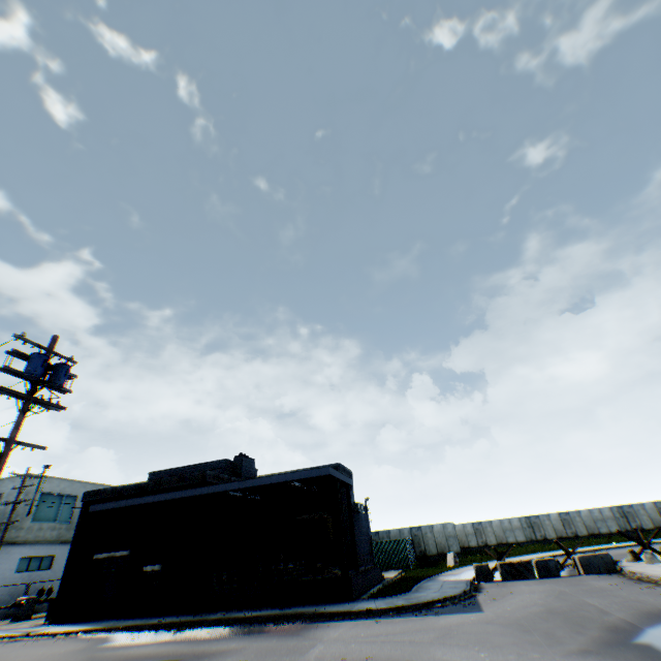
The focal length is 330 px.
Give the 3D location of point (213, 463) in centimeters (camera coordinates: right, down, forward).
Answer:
(-898, 1017, 2533)

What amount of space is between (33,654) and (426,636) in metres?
15.6

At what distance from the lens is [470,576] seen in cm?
1997

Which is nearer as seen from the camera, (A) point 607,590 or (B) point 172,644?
(B) point 172,644

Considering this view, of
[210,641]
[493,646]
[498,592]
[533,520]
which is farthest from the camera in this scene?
[533,520]

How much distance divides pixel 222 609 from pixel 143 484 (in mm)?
9520

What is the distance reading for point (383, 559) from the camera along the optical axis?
1239 inches

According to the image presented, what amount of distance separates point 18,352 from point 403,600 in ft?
59.3

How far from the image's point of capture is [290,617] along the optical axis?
46.9ft

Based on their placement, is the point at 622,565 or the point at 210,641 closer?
the point at 210,641

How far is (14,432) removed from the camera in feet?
34.6

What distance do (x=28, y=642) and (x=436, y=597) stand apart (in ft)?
63.5

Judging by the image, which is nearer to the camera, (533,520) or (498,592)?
(498,592)

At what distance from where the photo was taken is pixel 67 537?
30312 mm

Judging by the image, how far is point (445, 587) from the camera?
17.1 metres

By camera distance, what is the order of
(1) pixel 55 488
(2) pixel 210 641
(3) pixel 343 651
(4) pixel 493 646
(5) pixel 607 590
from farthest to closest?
(1) pixel 55 488
(5) pixel 607 590
(2) pixel 210 641
(3) pixel 343 651
(4) pixel 493 646

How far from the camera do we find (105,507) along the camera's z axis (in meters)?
20.8

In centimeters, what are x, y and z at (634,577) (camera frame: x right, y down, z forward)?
(1396, 1136, 1517)

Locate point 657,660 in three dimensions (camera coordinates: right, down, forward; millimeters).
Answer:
(6468, 6529, 6539)

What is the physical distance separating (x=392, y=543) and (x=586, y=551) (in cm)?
1705

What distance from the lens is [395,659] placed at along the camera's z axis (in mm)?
8188

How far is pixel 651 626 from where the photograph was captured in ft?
28.0

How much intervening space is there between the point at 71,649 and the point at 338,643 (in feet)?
38.4
